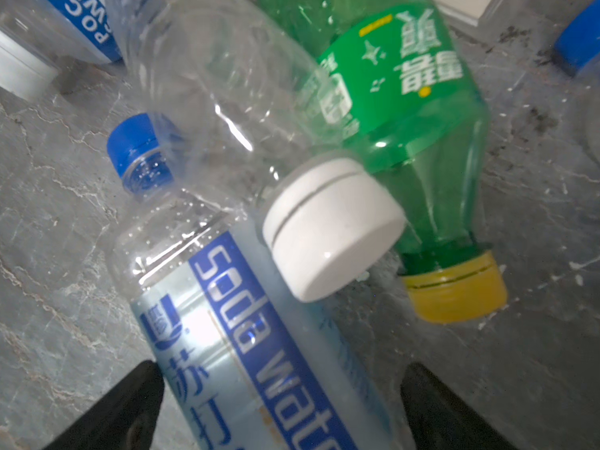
Question: How big a vertical shift, in the gripper's own frame, aims the gripper at the green bottle in millimetres? No need to be exact. Use a full sentence.
Answer: To line the gripper up with the green bottle in its own frame, it must move 81 millimeters up.

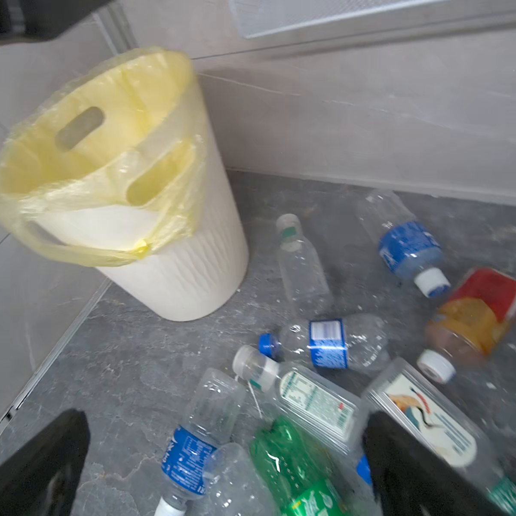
Question: How big a vertical shift, in the gripper's own frame, aims the gripper at the green bottle seen at x=293, y=466 in millimetres? No need to be exact. Use a full sentence.
Answer: To line the gripper up with the green bottle seen at x=293, y=466 in its own frame, it must move 224 millimeters down.

